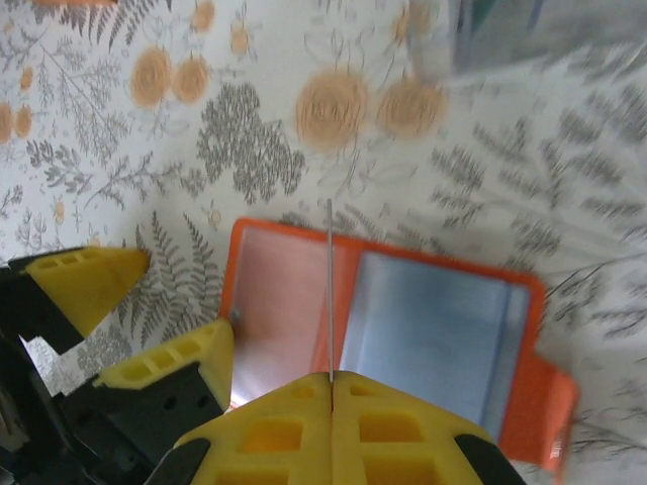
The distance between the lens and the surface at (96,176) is 29.5 cm.
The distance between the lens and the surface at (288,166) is 20.9 cm.
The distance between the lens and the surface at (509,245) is 15.6 cm.
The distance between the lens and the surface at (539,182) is 15.1 cm.
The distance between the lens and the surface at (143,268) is 26.1 cm.
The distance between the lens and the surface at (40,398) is 17.3 cm.
